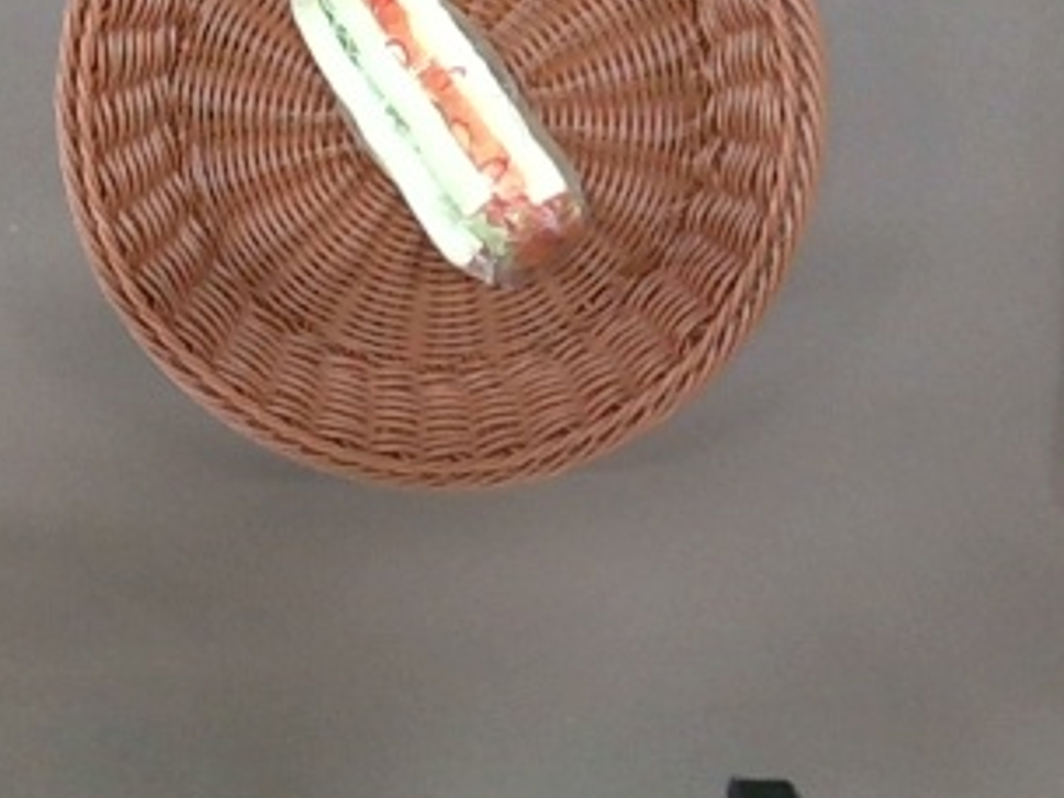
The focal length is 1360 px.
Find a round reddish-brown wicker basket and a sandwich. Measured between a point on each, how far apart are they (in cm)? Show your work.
Round reddish-brown wicker basket: at (183, 208), depth: about 56.9 cm
Sandwich: at (439, 106), depth: about 47.4 cm
Difference across the image: about 10.9 cm
Depth difference = 56.9 - 47.4 = 9.5 cm
Total distance = sqrt(difference across the image^2 + depth difference^2) = sqrt(10.9^2 + 9.5^2) = 14.5 cm
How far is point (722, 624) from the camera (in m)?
0.63
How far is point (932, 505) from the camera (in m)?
0.61
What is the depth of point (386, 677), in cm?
64.7
